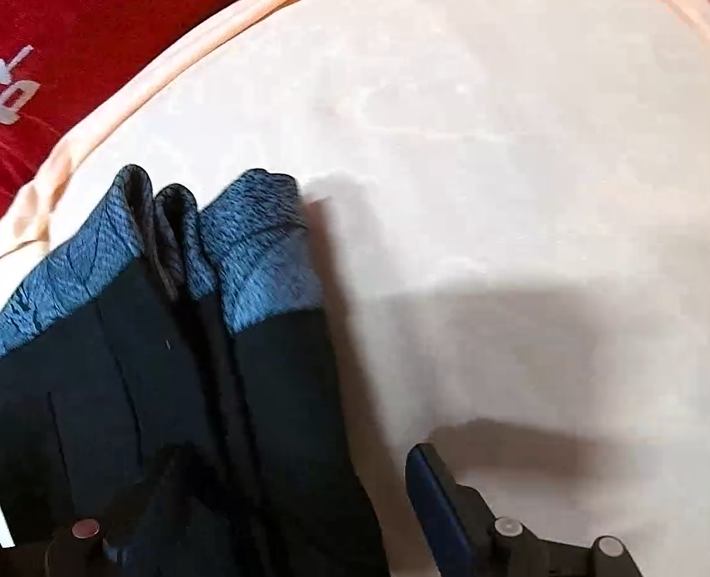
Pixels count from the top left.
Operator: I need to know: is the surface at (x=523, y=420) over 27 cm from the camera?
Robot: no
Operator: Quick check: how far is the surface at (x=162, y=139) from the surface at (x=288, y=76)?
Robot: The estimated distance from the surface at (x=288, y=76) to the surface at (x=162, y=139) is 10.7 cm.
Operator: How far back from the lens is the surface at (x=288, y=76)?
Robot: From the lens, the surface at (x=288, y=76) is about 21.3 cm away.
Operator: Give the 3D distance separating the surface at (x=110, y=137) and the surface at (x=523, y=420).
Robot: The 3D distance between the surface at (x=110, y=137) and the surface at (x=523, y=420) comes to 36.1 cm.
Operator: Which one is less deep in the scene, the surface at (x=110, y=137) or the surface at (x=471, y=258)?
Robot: Comparing the surface at (x=110, y=137) with the surface at (x=471, y=258), the nearer to the camera is the surface at (x=471, y=258).
